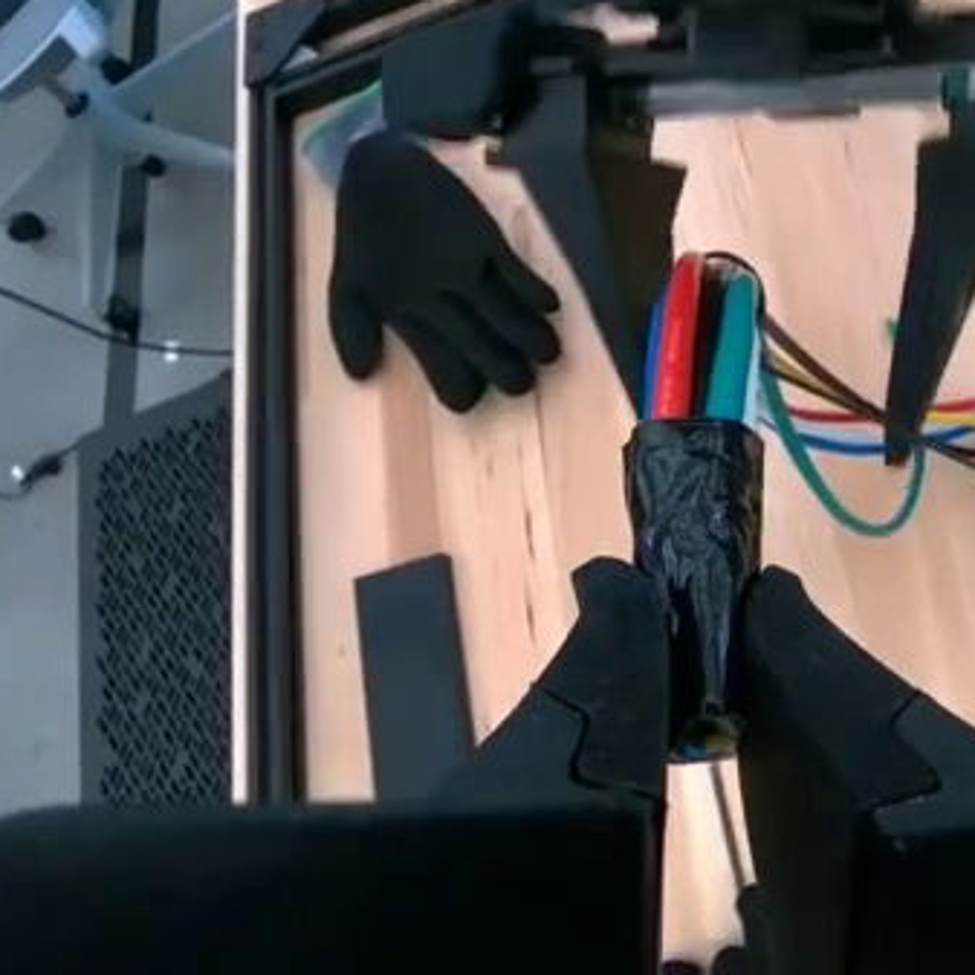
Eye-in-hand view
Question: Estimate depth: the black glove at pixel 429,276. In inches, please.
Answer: 19.9 inches

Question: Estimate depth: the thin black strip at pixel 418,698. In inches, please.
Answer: 17.4 inches

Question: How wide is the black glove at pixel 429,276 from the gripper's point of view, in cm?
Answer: 11.0 centimeters

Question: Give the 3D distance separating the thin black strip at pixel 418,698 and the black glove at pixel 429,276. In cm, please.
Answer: 22.1 centimeters

